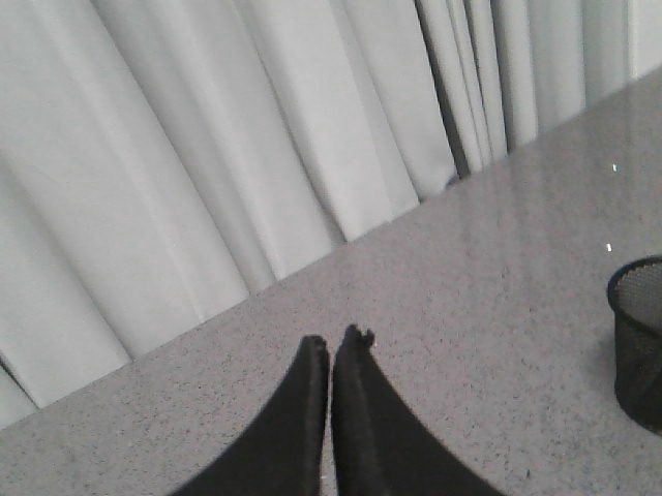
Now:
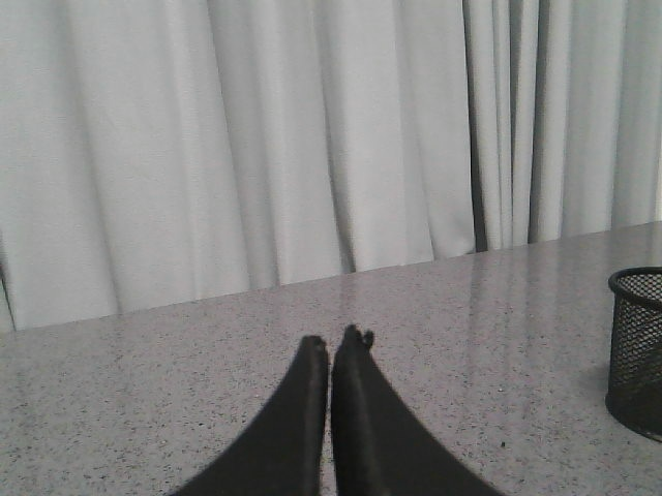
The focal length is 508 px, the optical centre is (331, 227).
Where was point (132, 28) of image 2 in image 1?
[30, 77]
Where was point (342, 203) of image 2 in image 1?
[315, 176]
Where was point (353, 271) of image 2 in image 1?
[343, 241]
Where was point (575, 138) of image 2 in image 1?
[542, 24]
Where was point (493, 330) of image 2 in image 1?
[495, 304]
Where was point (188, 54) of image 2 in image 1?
[105, 94]
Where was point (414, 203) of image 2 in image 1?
[388, 156]
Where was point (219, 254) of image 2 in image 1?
[208, 276]
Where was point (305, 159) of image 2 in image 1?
[266, 154]
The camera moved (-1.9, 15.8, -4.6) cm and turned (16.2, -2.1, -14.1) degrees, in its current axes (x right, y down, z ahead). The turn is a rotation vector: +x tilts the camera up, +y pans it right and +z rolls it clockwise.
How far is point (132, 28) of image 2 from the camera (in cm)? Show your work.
Same point in image 1: (30, 77)
Lens distortion: small
Corrected for the turn = (30, 77) rotated by (-16.2, 2.1, 14.1) degrees = (96, 164)
Shift in y = 164 − 28 = 136 px
Pixels from centre = 164 − 227 = -63 px
Depth = (focal length × move down − pixels from centre × move ahead) / shift = (508 × 15.8 − (-63) × (-4.6)) / 136 = (8026.4 − 289.8) / 136 = 7736.6 / 136 = 56.9 cm
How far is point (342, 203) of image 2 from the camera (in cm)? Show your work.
Same point in image 1: (315, 176)
Lens distortion: small
Corrected for the turn = (315, 176) rotated by (-16.2, 2.1, 14.1) degrees = (329, 319)
Shift in y = 319 − 203 = 116 px
Pixels from centre = 319 − 227 = 92 px
Depth = (focal length × move down − pixels from centre × move ahead) / shift = (508 × 15.8 − 92 × (-4.6)) / 116 = (8026.4 − (-423.2)) / 116 = 8449.6 / 116 = 72.8 cm
